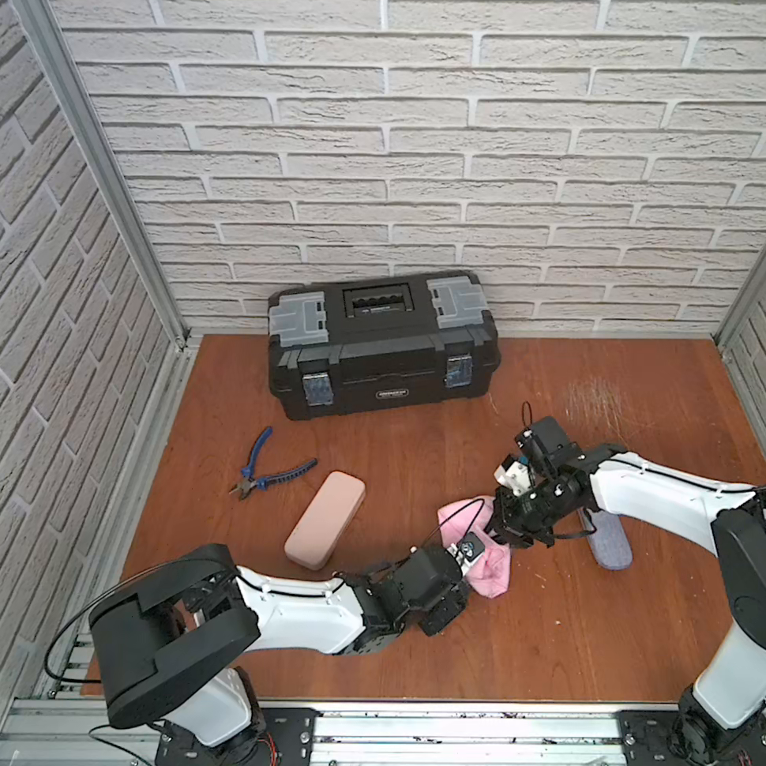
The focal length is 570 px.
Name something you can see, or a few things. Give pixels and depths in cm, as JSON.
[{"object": "pink eyeglass case", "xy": [318, 536], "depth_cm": 91.8}, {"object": "blue handled pliers", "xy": [249, 481], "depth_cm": 98.5}, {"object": "black plastic toolbox", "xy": [343, 344], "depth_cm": 97.2}]
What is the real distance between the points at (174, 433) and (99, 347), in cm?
20.1
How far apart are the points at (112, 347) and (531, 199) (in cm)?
79.0
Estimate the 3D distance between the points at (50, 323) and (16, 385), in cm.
11.5
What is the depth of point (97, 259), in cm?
96.4
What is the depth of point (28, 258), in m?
0.789
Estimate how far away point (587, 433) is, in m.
1.074
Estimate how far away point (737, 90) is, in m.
0.879
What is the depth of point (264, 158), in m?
0.968
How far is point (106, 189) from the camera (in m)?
0.968
